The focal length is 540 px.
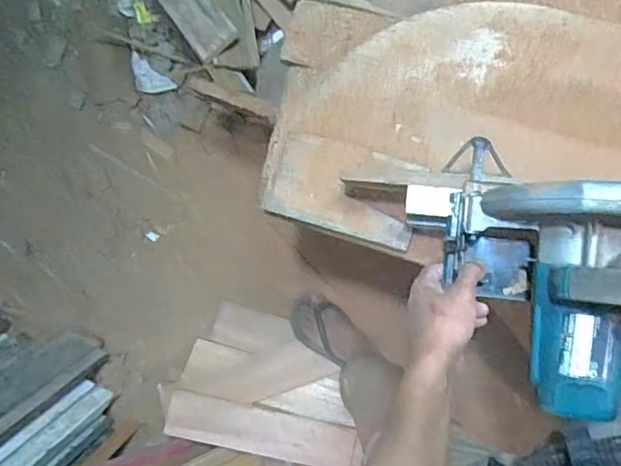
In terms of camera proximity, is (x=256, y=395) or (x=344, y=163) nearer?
(x=344, y=163)

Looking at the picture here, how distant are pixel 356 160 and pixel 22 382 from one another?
97.3cm

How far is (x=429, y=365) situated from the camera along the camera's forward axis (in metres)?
0.495

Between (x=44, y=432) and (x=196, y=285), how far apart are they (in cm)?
47.6

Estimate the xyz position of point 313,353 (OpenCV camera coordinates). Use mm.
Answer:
(9, 289, 1282)

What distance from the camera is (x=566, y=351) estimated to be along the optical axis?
48.6 cm

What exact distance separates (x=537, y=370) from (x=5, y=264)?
1450 millimetres

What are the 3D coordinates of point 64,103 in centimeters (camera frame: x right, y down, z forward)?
(-64.8, -34.1, 147.9)

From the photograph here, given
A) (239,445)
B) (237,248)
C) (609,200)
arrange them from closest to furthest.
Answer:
(609,200) → (239,445) → (237,248)

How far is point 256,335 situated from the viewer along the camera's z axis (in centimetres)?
131.6

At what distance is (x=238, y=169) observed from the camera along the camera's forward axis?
1413mm

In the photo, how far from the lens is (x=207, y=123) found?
140.5cm

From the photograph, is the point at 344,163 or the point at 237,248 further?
the point at 237,248

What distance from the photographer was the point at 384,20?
755mm

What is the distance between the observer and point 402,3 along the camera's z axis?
758 mm

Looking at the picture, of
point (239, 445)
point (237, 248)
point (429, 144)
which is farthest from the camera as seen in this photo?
point (237, 248)

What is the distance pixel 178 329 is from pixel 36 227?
0.465 meters

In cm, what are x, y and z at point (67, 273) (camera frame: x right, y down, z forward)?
(-65.8, 11.1, 151.8)

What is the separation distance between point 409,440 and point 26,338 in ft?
4.407

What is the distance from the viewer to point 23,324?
150.4 centimetres

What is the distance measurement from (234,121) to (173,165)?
0.206m

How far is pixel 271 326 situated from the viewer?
4.304 ft

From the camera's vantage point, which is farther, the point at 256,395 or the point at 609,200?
the point at 256,395
